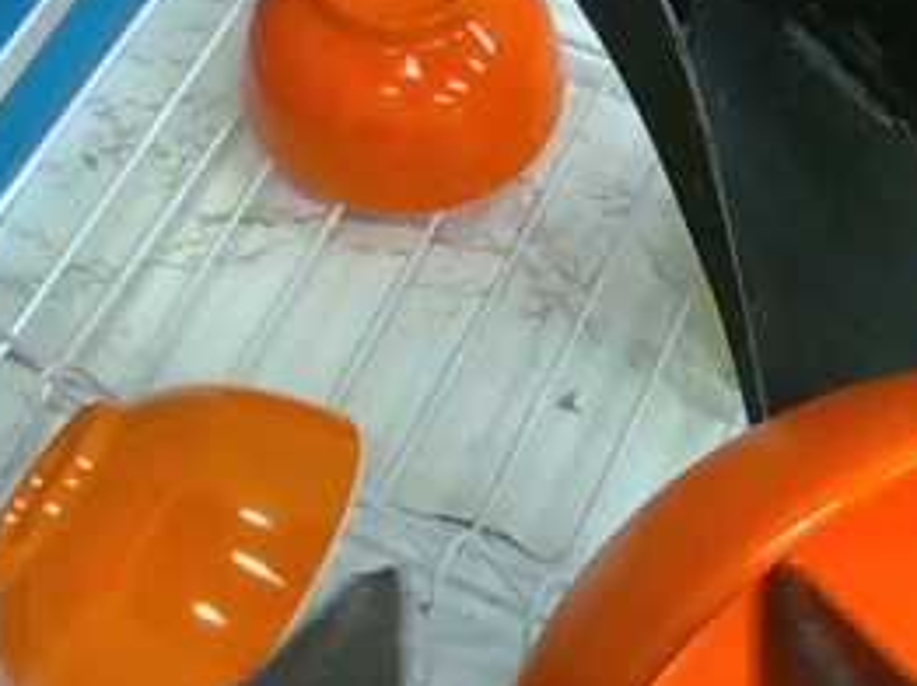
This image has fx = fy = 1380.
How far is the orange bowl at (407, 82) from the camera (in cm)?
44.4
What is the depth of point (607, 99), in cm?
50.9
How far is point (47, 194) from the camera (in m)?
0.479
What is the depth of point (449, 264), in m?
0.478
